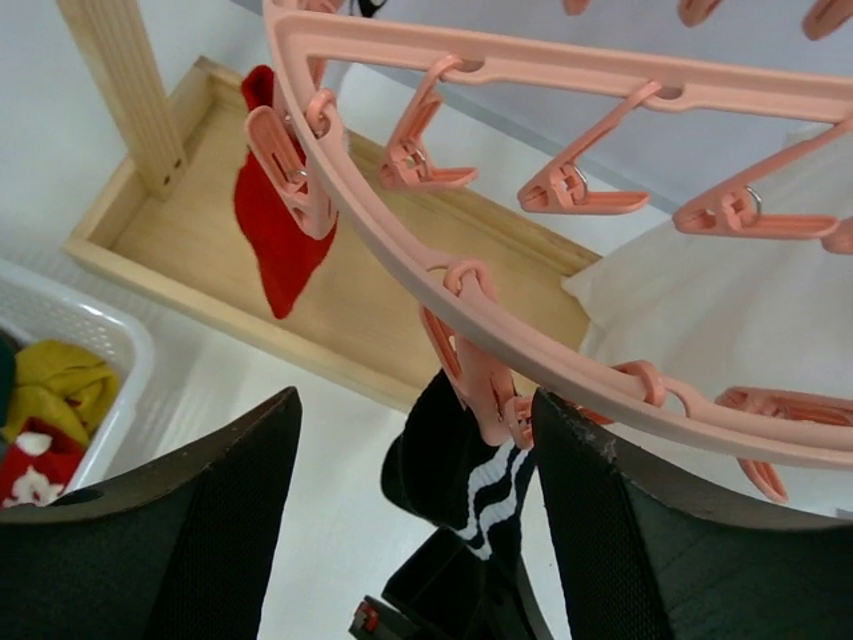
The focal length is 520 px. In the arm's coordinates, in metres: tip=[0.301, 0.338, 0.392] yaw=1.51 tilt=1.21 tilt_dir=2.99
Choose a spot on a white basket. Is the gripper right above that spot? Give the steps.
White basket: pixel (40, 310)
Where the gripper would land: (326, 469)
Gap right in the image ~ -0.233 m
Gap up in the image ~ 0.111 m
Image right, in the arm's axes = (cos(yaw), sin(yaw)) = (cos(1.51), sin(1.51)) = (0.061, 0.998)
Image up, in the arm's axes = (-sin(yaw), cos(yaw)) = (-0.998, 0.061)
Move = gap right * image right + gap up * image up = -0.233 * (0.061, 0.998) + 0.111 * (-0.998, 0.061) = (-0.125, -0.226) m
Target = tip + move = (0.301, 0.338) + (-0.125, -0.226) = (0.176, 0.112) m
Length of the move = sqrt((-0.125)**2 + (-0.226)**2) = 0.258 m
Lined up (within 0.02 m)? 0.258 >= 0.02, so no
